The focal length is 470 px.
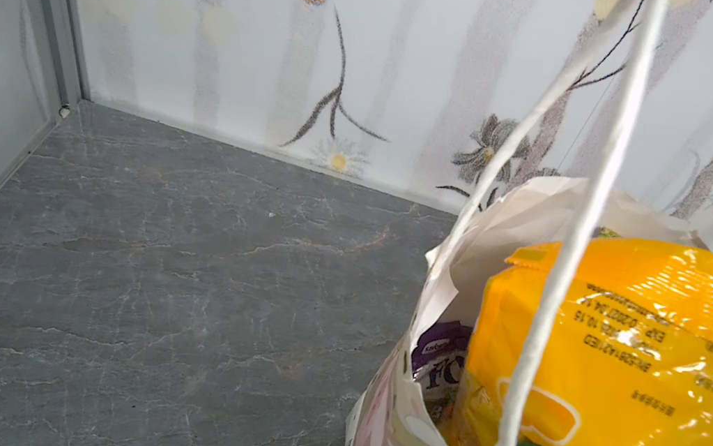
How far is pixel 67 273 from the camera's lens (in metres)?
0.413

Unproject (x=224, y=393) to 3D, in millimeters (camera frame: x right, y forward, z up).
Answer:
(-104, 371, -129)

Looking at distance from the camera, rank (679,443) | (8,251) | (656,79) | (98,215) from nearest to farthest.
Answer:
(679,443)
(8,251)
(98,215)
(656,79)

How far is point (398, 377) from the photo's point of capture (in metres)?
0.147

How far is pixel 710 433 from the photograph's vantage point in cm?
13.5

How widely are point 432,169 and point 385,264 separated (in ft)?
0.572

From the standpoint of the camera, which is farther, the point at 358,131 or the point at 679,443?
the point at 358,131

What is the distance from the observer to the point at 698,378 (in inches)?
5.47

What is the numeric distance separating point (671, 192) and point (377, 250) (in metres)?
0.439

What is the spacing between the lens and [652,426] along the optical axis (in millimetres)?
141

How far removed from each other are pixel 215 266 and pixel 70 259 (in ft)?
0.379

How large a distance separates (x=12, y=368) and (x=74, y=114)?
292 mm

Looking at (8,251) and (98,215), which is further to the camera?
(98,215)

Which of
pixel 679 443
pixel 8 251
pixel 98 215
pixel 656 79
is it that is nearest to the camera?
pixel 679 443

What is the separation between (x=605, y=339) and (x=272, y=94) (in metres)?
0.513

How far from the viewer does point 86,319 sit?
389 millimetres

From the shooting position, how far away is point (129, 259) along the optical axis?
0.439 metres

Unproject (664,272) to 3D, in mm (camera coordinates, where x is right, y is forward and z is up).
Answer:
(106, 149, -16)

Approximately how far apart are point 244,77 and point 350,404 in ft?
1.245

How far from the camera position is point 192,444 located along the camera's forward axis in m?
0.338

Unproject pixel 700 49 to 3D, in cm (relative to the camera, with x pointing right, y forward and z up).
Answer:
(39.5, 52.7, 18.3)

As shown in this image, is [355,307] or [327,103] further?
[327,103]

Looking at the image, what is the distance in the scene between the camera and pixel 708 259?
0.146m
